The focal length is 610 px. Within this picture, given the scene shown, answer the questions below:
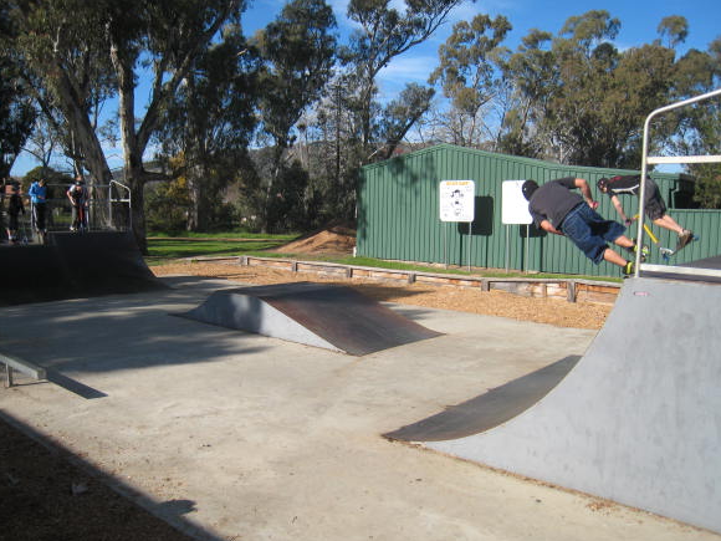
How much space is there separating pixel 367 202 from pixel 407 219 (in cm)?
205

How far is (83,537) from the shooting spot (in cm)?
325

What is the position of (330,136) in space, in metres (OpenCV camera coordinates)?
(-2.21, -9.69, 43.86)

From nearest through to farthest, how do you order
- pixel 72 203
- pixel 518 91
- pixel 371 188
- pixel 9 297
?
pixel 9 297, pixel 72 203, pixel 371 188, pixel 518 91

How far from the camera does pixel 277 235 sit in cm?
3979

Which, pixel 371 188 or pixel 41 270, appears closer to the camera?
pixel 41 270

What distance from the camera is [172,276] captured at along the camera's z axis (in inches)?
648

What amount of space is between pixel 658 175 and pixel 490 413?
11215 mm

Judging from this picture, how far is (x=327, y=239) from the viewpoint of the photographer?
2563 centimetres

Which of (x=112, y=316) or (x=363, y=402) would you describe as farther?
(x=112, y=316)

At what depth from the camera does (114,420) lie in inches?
207

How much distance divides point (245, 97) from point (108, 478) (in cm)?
2550

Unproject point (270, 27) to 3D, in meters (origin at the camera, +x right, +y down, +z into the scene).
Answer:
(-5.83, -15.66, 39.21)

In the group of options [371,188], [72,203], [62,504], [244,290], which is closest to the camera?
[62,504]

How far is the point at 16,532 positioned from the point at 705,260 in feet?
21.0

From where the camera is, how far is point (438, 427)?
513cm

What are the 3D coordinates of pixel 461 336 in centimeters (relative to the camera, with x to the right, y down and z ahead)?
(151, 99, 908)

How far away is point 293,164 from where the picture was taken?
43.0 meters

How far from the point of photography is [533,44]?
139 feet

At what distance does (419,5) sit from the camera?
127 feet

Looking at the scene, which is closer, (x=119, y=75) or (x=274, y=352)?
(x=274, y=352)

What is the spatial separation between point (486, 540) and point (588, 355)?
53.3 inches

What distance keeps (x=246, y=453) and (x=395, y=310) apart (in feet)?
22.6
